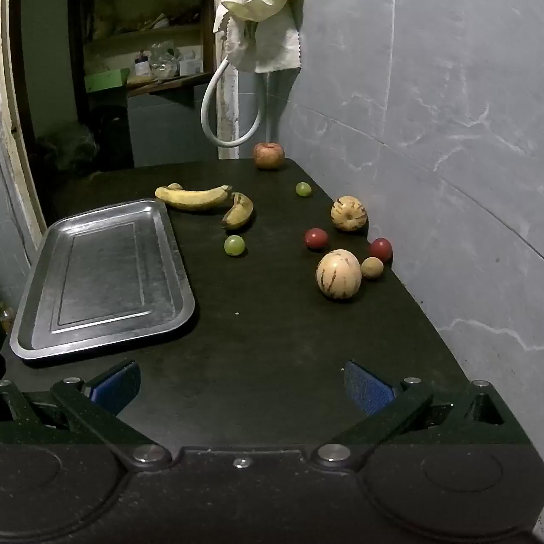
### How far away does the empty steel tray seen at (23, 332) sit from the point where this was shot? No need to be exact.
The empty steel tray seen at (23, 332) has a depth from the camera of 0.28 m.

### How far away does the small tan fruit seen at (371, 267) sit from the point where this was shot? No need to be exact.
The small tan fruit seen at (371, 267) has a depth from the camera of 0.36 m.

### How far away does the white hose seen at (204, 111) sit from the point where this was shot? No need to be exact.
The white hose seen at (204, 111) has a depth from the camera of 0.75 m.

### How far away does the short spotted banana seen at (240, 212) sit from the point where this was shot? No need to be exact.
The short spotted banana seen at (240, 212) has a depth from the camera of 0.44 m.

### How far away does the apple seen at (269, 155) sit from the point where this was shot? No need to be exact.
The apple seen at (269, 155) has a depth from the camera of 0.63 m.

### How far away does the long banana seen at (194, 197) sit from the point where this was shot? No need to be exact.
The long banana seen at (194, 197) has a depth from the camera of 0.48 m.

